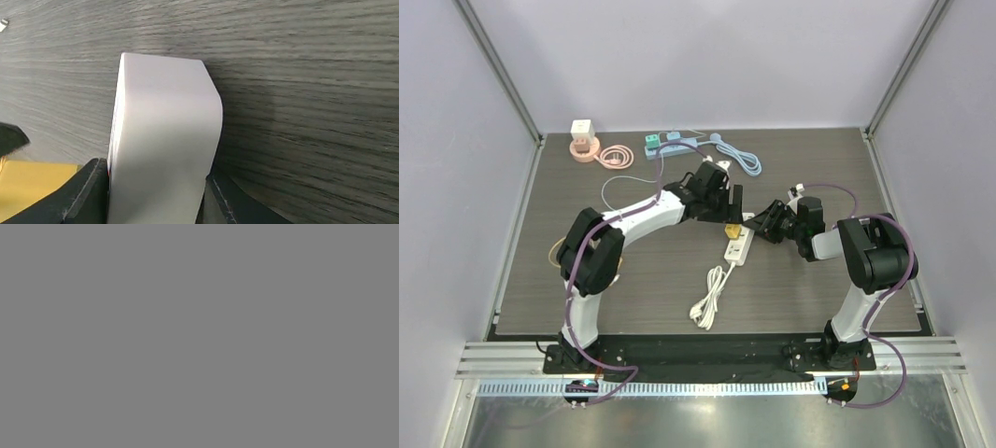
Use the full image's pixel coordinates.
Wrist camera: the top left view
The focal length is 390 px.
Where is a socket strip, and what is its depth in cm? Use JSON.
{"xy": [159, 184], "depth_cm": 12.4}
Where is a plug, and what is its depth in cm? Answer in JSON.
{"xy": [1, 26], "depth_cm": 42.6}
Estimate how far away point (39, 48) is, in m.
0.334
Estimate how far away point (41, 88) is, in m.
0.341
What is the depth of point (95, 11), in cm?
23.0
